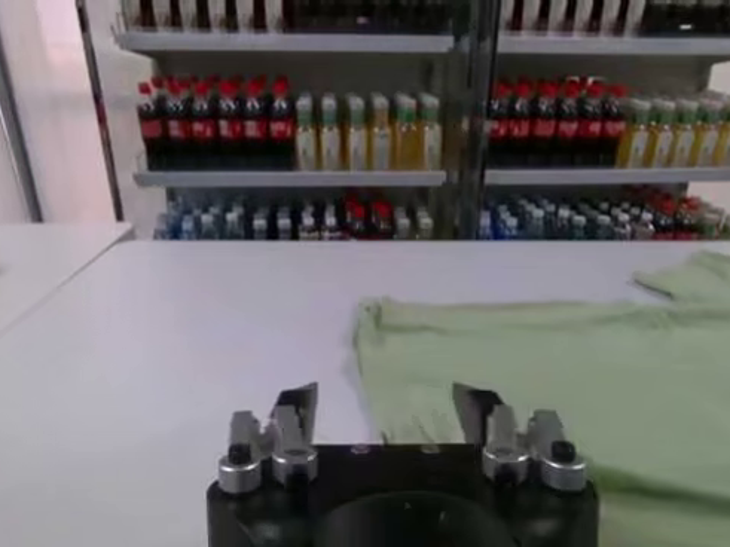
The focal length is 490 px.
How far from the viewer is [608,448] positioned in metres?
0.316

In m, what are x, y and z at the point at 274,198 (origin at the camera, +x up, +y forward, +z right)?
(0.255, 1.669, -0.310)

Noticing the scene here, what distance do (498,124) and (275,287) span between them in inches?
43.38

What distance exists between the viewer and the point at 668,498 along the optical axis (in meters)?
0.280

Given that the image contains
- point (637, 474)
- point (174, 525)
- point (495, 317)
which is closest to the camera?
point (174, 525)

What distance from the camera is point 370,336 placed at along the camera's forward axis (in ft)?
1.405

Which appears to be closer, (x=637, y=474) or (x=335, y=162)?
(x=637, y=474)

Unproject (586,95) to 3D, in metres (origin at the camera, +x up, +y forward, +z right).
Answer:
(0.517, 1.442, 0.645)

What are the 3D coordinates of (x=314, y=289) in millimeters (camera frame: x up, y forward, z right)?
(-17, 526, -55)

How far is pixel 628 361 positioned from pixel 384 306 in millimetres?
216

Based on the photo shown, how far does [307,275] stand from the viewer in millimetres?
558

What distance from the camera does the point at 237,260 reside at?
0.595 metres

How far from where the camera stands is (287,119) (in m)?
1.374

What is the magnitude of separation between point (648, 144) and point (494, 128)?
47.8 cm

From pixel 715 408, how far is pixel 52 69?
230.0 cm

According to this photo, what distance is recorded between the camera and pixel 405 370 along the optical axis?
389mm

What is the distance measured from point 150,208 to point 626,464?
179.5cm

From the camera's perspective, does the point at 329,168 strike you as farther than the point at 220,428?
Yes

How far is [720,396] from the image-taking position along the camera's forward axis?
0.367 m

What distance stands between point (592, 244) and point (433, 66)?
3.796 feet

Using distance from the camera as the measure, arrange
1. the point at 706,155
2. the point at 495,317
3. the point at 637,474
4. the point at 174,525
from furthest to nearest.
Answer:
the point at 706,155 > the point at 495,317 > the point at 637,474 > the point at 174,525

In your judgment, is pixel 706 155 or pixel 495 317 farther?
pixel 706 155

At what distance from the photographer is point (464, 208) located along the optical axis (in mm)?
1391
